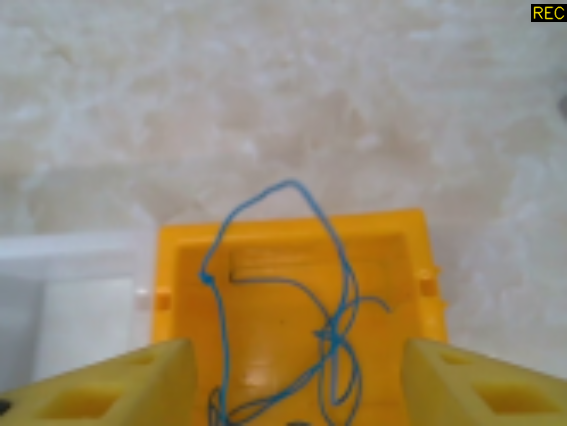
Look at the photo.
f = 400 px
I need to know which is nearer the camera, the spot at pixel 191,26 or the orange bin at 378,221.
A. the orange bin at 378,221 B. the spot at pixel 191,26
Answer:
A. the orange bin at 378,221
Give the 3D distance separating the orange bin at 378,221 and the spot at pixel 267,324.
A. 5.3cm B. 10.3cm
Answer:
B. 10.3cm
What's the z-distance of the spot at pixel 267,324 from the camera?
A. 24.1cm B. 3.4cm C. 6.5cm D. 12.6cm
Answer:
A. 24.1cm
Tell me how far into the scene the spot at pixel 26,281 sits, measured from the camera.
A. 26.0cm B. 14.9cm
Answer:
A. 26.0cm
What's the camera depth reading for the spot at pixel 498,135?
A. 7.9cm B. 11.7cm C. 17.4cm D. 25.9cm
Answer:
D. 25.9cm
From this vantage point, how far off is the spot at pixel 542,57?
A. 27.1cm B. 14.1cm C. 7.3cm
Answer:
A. 27.1cm
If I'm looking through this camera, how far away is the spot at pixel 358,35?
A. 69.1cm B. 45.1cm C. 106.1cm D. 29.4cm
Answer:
D. 29.4cm
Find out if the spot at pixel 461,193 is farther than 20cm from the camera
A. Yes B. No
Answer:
A. Yes
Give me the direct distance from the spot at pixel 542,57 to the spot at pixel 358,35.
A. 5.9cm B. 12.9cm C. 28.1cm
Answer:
B. 12.9cm
